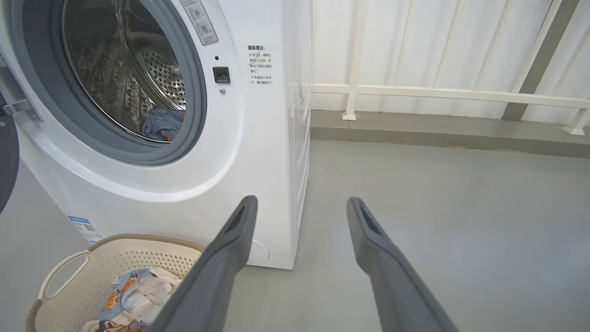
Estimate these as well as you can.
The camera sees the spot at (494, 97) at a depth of 39.2 inches.
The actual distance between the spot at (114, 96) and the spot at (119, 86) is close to 1.6 inches.
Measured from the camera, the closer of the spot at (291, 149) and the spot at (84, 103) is the spot at (291, 149).
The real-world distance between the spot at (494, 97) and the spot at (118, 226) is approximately 58.3 inches.
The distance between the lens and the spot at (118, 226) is 20.9 inches.
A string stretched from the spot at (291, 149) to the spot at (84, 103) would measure 17.0 inches.
